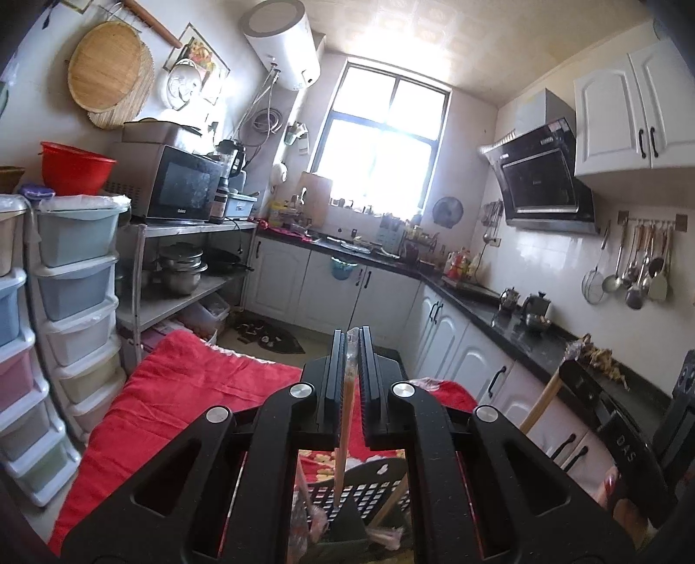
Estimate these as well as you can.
1. How far away does the point at pixel column 183, row 399 sit from the point where this was shot? Report lengths in cm. Number only.
38
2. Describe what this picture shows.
A wide-angle view of a kitchen with white cabinets, dark countertops, a bright window, storage drawers and a metal rack on the left, and a red cloth in front, with black gripper jaws in the foreground.
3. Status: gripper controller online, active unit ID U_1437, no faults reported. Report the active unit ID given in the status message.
The active unit ID is U_1437.
4. How much distance separates the camera from the microwave at pixel column 183, row 187? Report lengths in cm. Number only.
84
5. How far is pixel column 399, row 240 from where the picture was taken? Report lengths in cm. Number only.
238
6. Is the point at pixel column 374, row 490 located more distant from the camera compared to pixel column 169, row 247?
No
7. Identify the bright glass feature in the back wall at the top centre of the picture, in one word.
Window
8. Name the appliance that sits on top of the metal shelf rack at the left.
A microwave
